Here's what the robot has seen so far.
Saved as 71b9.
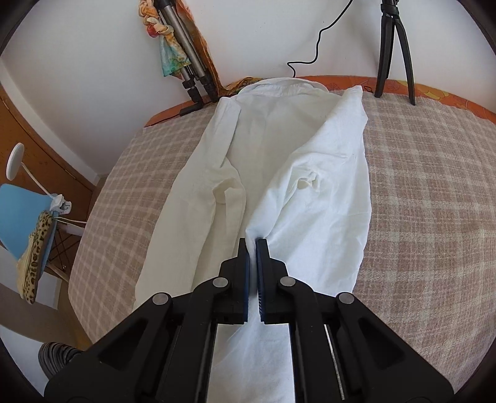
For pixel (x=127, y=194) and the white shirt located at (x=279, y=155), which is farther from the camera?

Pixel (x=127, y=194)

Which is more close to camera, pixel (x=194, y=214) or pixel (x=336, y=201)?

Pixel (x=336, y=201)

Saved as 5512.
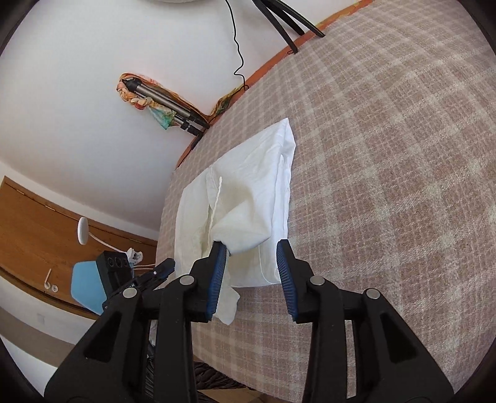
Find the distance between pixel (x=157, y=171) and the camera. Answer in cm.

89.2 centimeters

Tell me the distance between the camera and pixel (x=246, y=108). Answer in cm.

39.5 centimeters

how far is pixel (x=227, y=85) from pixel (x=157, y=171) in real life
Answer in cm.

59.7 centimeters

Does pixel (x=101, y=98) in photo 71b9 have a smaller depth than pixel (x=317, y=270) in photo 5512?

Nope

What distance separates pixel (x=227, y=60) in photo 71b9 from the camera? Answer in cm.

36.2 centimeters

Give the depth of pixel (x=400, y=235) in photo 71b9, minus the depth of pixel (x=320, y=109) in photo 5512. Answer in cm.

-7.4 centimeters

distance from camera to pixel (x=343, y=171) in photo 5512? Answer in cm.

16.8 centimeters

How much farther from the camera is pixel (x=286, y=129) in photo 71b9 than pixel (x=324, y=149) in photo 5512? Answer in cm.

5.3 centimeters

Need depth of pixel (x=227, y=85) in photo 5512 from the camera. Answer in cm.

49.8 centimeters

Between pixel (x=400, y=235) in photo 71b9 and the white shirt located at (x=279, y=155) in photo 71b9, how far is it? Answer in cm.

16.9 centimeters

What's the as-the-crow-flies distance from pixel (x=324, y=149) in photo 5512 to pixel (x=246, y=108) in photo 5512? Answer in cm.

26.1 centimeters

